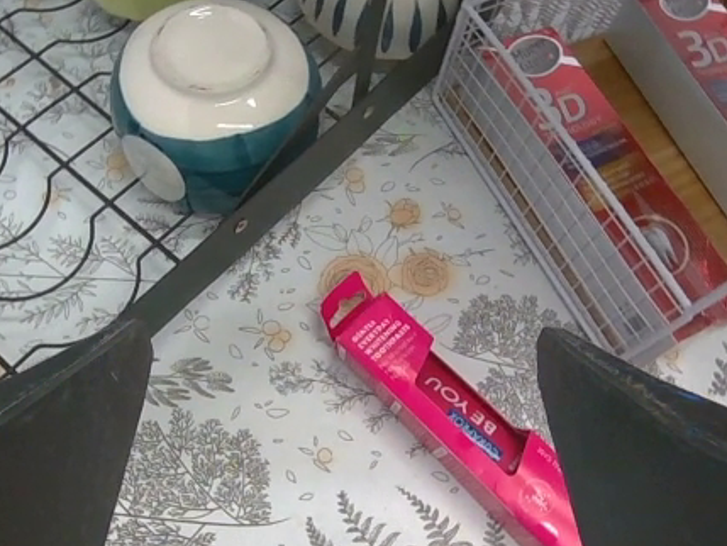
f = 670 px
What's the distance between the gripper's fingertips and the magenta carton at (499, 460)? Answer: ~187 mm.
